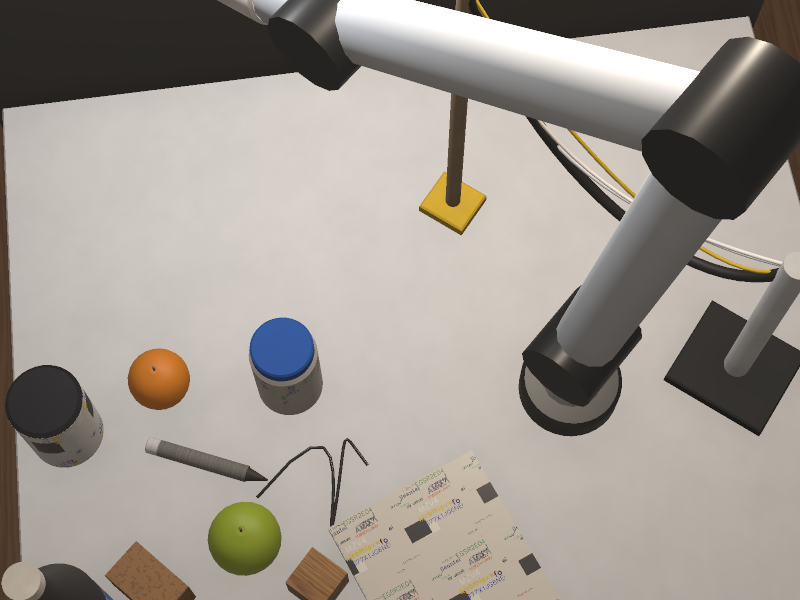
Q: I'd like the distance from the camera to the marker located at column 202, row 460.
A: 1.45 metres
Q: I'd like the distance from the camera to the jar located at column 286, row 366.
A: 1.38 metres
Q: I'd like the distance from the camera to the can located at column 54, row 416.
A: 1.37 metres
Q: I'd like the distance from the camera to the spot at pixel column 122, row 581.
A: 1.36 metres
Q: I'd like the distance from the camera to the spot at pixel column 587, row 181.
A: 1.34 metres
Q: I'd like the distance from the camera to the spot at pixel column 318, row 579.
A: 1.37 metres
